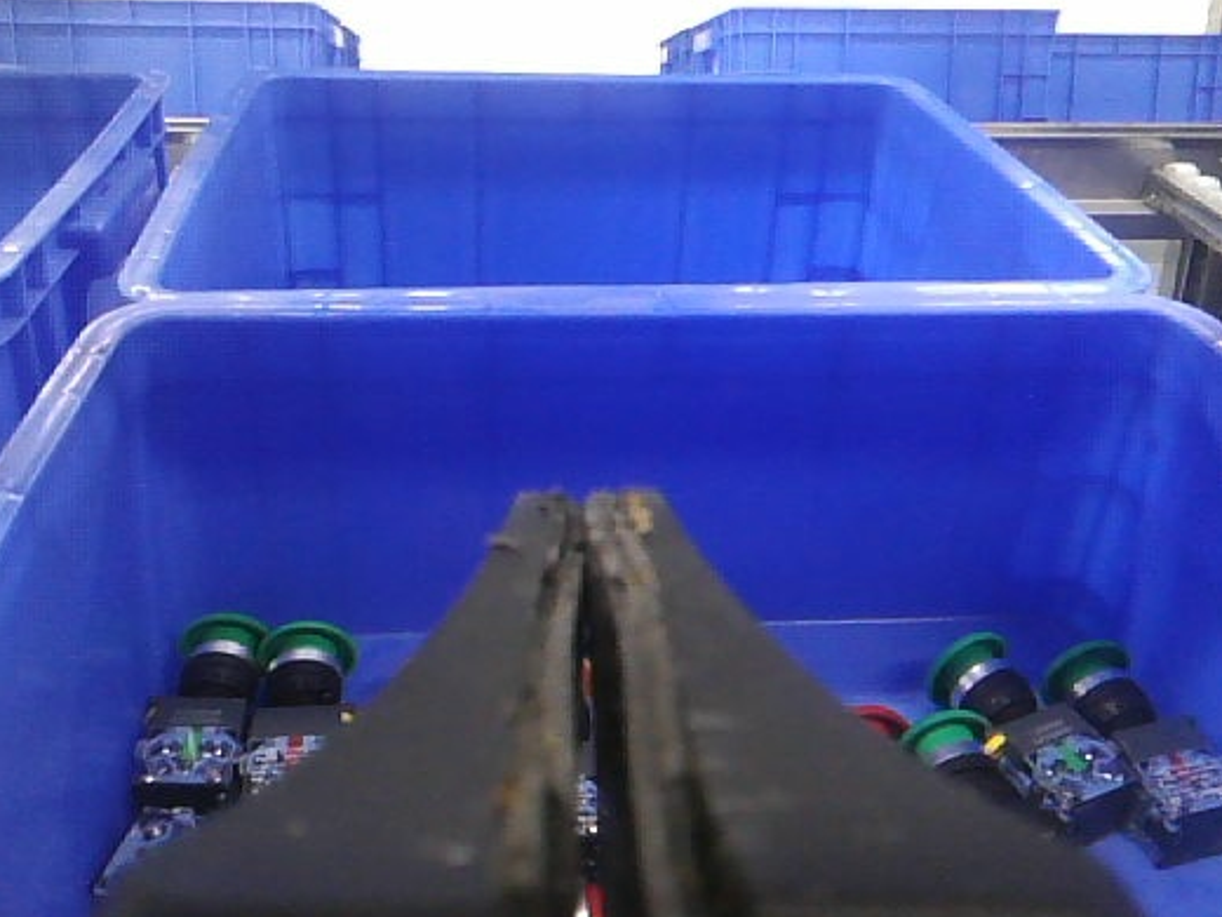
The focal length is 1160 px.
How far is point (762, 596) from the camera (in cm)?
50.5
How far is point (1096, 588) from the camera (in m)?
0.502
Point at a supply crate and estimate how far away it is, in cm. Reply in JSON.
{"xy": [339, 179], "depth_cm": 71.1}
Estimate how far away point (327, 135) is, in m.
0.704
